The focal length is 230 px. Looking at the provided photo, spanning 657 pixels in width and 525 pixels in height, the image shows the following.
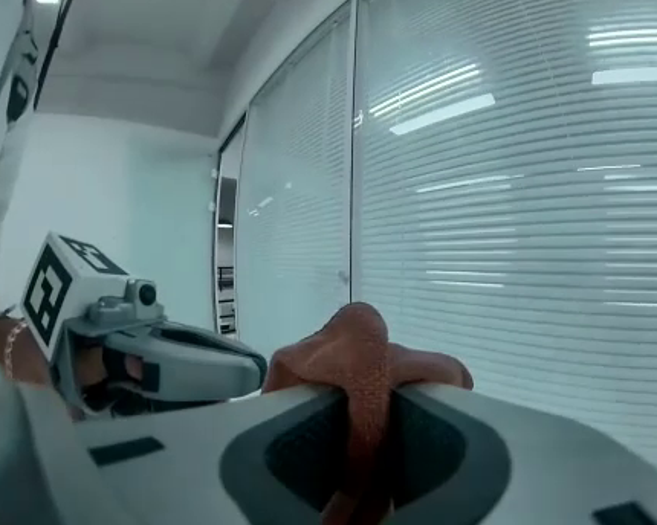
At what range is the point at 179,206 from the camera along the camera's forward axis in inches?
81.90

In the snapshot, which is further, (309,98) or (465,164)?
(309,98)

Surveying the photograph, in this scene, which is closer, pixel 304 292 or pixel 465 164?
pixel 465 164

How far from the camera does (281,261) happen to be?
40.32 inches

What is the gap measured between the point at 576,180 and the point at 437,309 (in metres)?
0.389

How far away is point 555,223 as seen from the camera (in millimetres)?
288

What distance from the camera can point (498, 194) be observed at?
0.370m

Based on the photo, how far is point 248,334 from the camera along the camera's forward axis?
1.361m

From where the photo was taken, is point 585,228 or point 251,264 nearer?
point 585,228

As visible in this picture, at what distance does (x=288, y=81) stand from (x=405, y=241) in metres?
1.173

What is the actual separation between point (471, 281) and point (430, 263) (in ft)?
0.344

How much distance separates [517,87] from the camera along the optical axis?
1.027 feet

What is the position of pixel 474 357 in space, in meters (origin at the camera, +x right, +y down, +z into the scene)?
(0.304, 0.207, 0.407)

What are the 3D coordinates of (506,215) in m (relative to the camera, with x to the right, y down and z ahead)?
(0.341, -0.094, 0.361)

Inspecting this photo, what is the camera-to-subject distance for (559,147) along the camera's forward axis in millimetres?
268

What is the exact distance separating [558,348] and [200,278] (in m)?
2.566

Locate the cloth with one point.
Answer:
(356, 351)

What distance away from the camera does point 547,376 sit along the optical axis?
0.286 m
